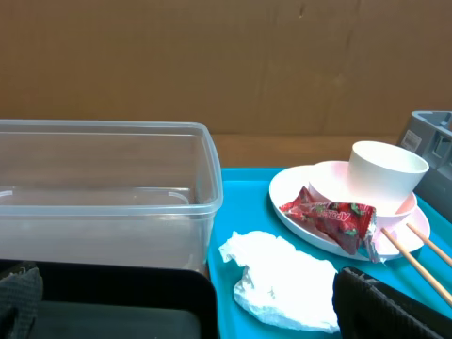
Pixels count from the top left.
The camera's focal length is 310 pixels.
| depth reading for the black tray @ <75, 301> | 27.2 centimetres. |
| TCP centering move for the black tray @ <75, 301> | Left: 10.1 centimetres, then down: 15.3 centimetres. |
